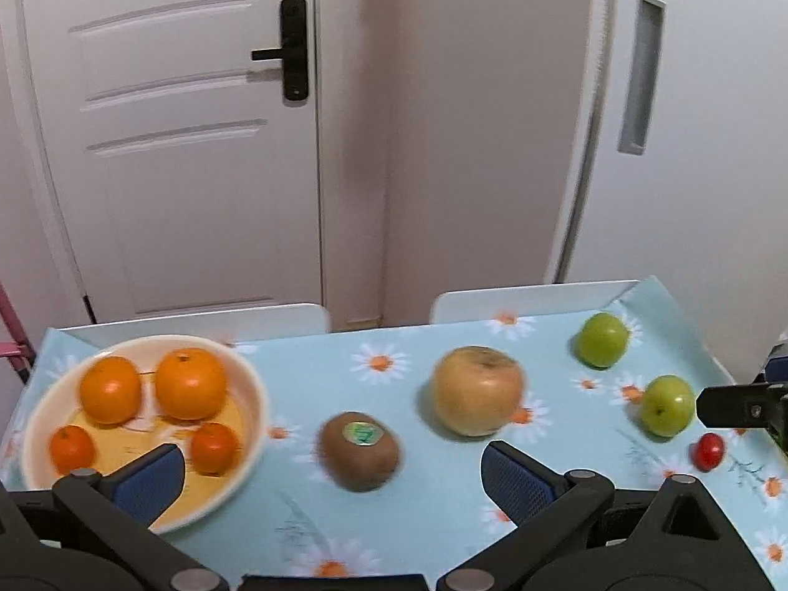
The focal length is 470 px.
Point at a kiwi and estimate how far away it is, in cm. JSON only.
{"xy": [358, 451], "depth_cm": 31.0}
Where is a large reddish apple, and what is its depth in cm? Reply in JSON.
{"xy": [479, 383], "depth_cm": 32.5}
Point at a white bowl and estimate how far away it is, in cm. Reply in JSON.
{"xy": [60, 400], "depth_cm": 35.3}
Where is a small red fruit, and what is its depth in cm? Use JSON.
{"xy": [707, 451], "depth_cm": 30.2}
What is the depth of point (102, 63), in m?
0.94
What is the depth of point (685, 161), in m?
0.46
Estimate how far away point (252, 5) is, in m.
0.92
